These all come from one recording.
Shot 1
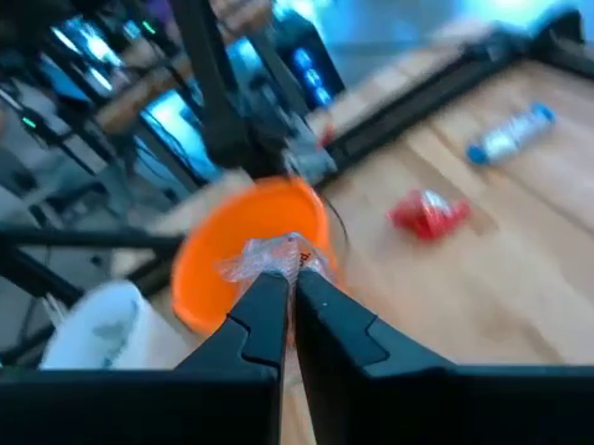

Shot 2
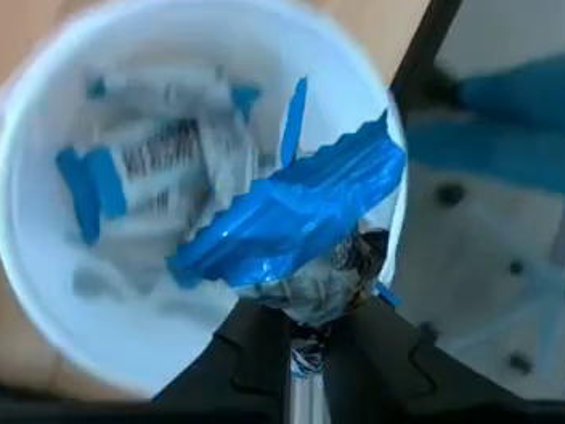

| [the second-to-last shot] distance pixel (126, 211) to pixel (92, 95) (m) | 0.8 |
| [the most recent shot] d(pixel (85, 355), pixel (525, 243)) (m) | 1.5 |
